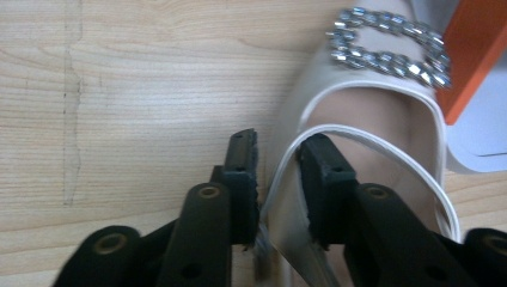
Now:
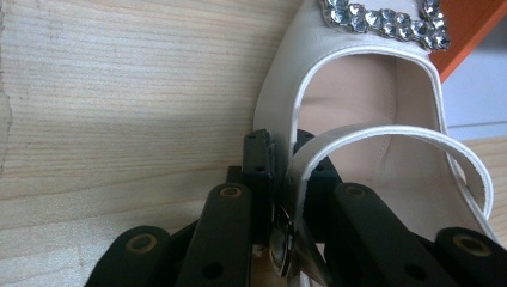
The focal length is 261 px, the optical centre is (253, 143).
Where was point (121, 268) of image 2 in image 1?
on the gripper
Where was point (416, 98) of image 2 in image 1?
[428, 129]
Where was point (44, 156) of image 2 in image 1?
[98, 191]
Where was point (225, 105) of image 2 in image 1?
hidden
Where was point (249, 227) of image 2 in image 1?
on the gripper
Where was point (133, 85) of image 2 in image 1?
[162, 134]
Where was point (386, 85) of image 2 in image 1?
[398, 117]
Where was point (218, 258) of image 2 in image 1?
on the gripper
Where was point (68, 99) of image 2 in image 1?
[116, 148]
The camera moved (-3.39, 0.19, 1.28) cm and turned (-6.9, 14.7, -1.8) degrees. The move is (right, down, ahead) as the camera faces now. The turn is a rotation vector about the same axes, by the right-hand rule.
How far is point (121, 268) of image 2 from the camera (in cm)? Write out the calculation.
Same point in image 1: it moves with the camera, so can't triangulate
Estimated depth ≈ 5.1 cm
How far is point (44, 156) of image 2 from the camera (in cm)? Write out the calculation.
Same point in image 1: (98, 191)
Lens distortion: small
Corrected for the turn = (98, 191) rotated by (6.9, -14.7, 1.8) degrees = (-9, 159)
Disparity in x = -9 - 44 = -53 px
Pixels from centre = -9 - 253 = -262 px
Depth = (focal length * move right - pixels from centre * move ahead) / disparity = (261 * (-3.39) - (-262) * 1.28) / (-53) = (-884.79 - (-335.36)) / (-53) = -549.43 / (-53) = 10.4 cm
